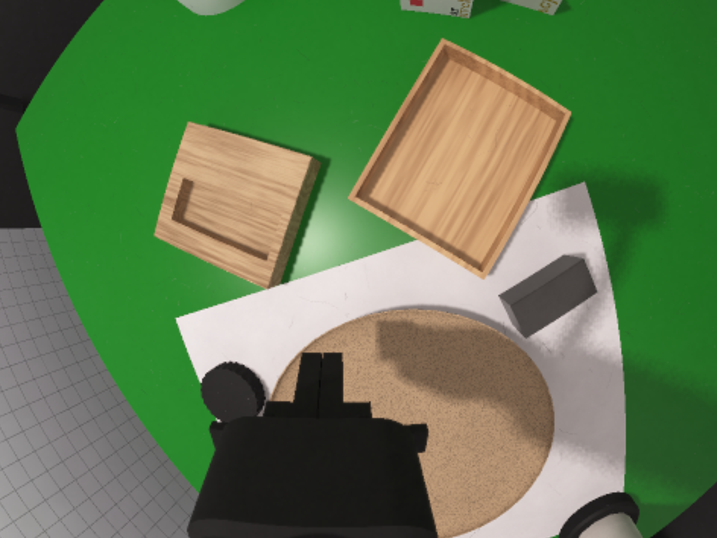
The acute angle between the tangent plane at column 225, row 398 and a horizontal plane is 0 degrees.
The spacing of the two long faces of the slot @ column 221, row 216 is 3 centimeters.
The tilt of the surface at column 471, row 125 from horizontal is 0 degrees.
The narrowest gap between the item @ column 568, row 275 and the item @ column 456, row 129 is 2 centimeters.
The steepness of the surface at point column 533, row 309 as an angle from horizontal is 0 degrees.
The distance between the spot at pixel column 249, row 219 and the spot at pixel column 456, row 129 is 17 centimeters.
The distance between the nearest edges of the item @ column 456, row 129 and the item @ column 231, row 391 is 16 centimeters.
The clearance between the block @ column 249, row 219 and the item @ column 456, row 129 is 3 centimeters.
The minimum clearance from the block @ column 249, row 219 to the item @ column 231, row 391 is 8 centimeters.
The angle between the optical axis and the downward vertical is 11 degrees.
